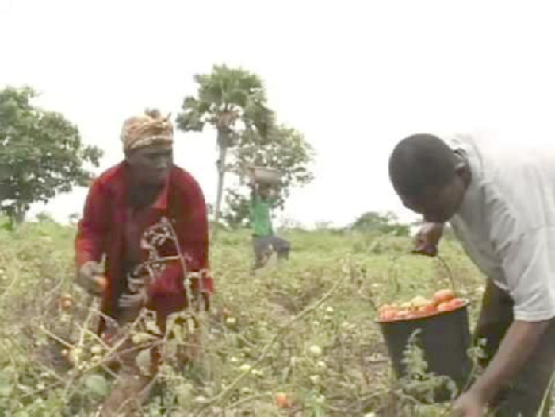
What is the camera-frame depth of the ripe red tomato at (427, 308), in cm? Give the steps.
Opposite edges: (418, 309), (435, 306)
True span parallel to the image plane ≈ 5.0 cm
Span in the image = sqrt((435 - 418)^2 + (309 - 306)^2) = 17 px
Focal length ≈ 1530 px
Depth = focal length * true span / span in the image = 1530 * 5.0 / 17 = 450.0 cm
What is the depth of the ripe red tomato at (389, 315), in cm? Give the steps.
Opposite edges: (379, 315), (396, 315)
True span parallel to the image plane ≈ 4.9 cm
Span in the image = 396 - 379 = 17 px
Depth = focal length * true span / span in the image = 1530 * 4.9 / 17 = 441.0 cm
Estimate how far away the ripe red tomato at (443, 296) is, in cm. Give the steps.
Opposite edges: (432, 298), (453, 292)
True span parallel to the image plane ≈ 6.5 cm
Span in the image = sqrt((453 - 432)^2 + (298 - 292)^2) = 22 px
Depth = focal length * true span / span in the image = 1530 * 6.5 / 22 = 452.0 cm
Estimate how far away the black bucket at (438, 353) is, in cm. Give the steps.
Opposite edges: (438, 312), (437, 402)
True span parallel to the image plane ≈ 25.5 cm
Span in the image = sqrt((438 - 437)^2 + (402 - 312)^2) = 90 px
Depth = focal length * true span / span in the image = 1530 * 25.5 / 90 = 433.5 cm
